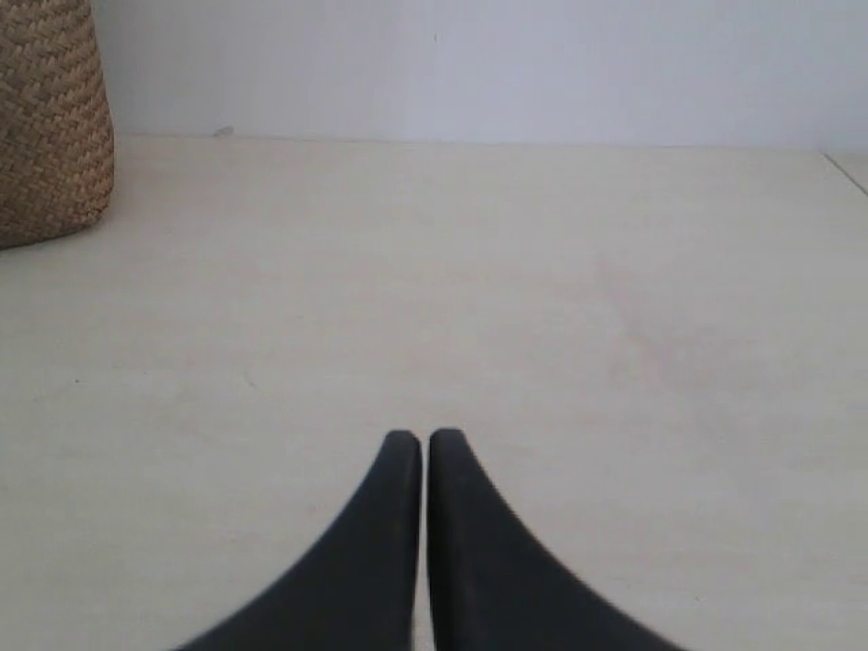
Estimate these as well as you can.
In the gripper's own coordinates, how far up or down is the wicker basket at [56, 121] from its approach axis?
up 26 millimetres

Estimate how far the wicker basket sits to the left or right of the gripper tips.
left 239 millimetres

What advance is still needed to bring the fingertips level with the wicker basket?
~353 millimetres

